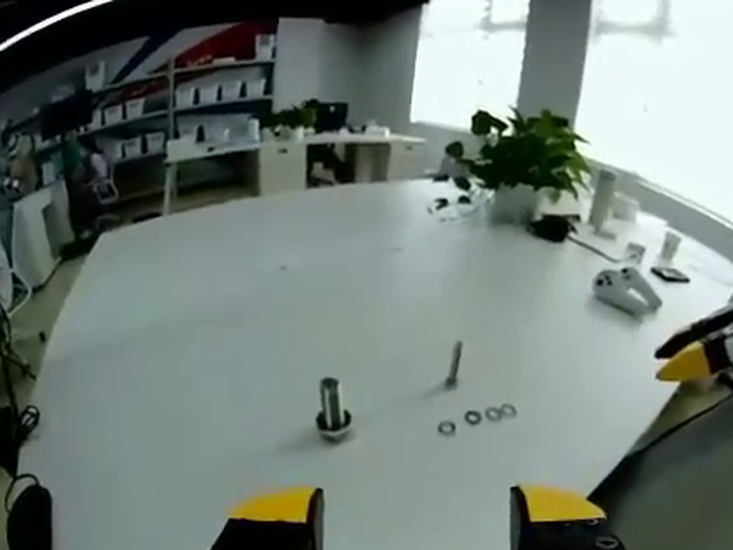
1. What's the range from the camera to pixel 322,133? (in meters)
It's 3.657 meters away.
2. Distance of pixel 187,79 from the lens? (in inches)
162.9 inches.
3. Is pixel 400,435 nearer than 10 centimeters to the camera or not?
No.
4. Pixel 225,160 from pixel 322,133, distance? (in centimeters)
178.2 centimeters
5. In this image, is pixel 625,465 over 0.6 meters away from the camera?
No.
